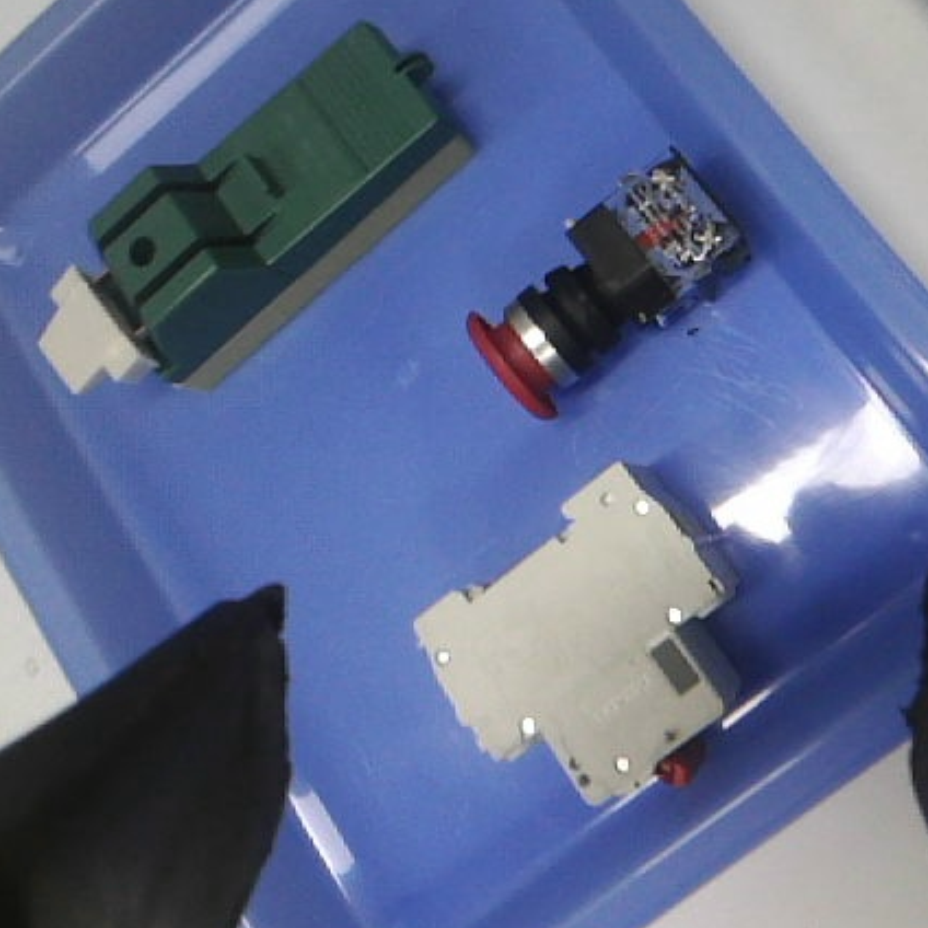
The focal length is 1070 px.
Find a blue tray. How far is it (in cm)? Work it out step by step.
Location: (362, 469)
Edge pixels: (61, 660), (796, 141)
Span in pixels = sqrt((796 - 61)**2 + (660 - 141)**2) = 900 px
True span ~ 26.1 cm
Depth = focal length * true span / span in pixels = 1070 * 26.1 / 900 = 31.0 cm
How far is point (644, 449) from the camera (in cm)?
31.1
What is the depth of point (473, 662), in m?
0.281
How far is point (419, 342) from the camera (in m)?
0.332
